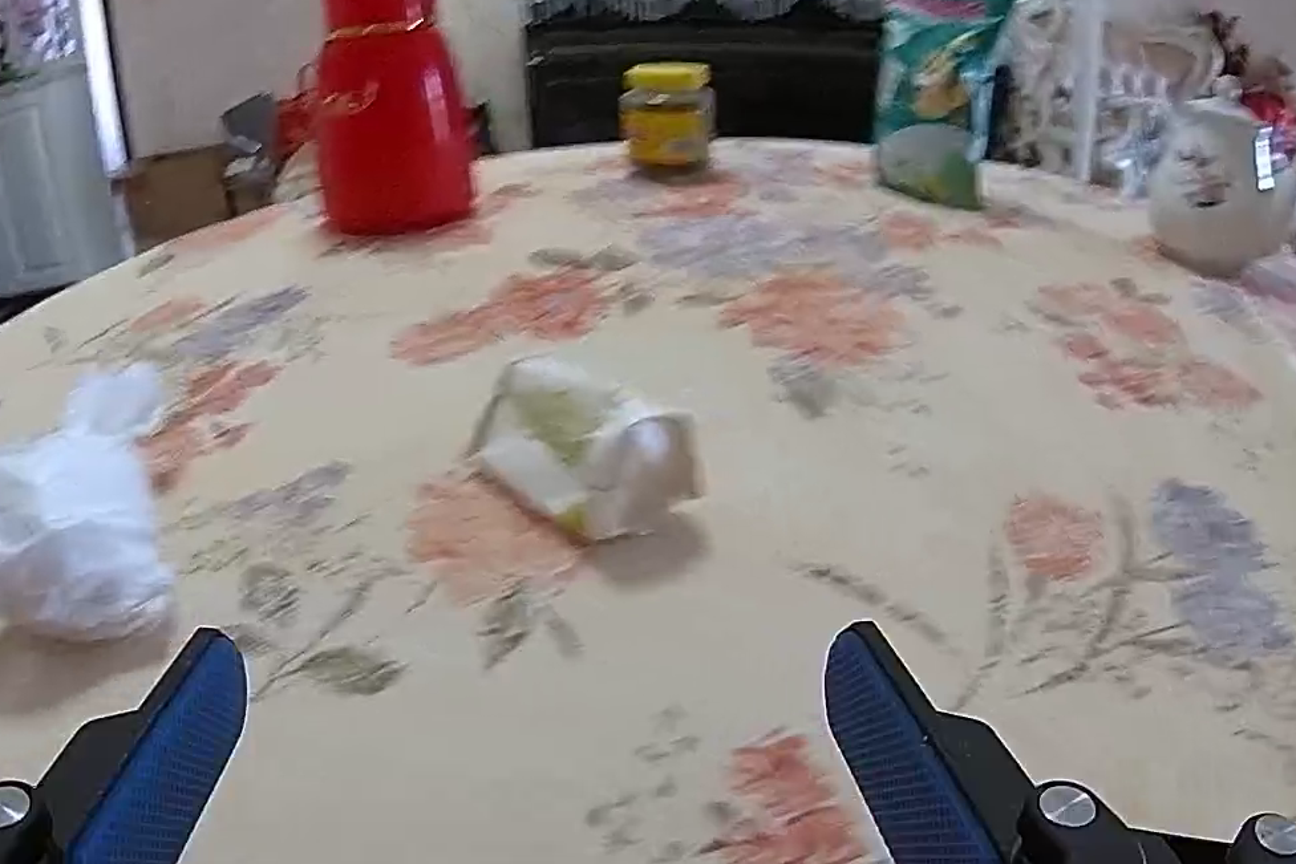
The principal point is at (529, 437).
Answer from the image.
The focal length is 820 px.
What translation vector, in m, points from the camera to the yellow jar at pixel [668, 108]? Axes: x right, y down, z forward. [0.121, -0.299, 0.725]
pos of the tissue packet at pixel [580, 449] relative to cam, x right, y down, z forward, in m [0.014, 0.008, 0.289]
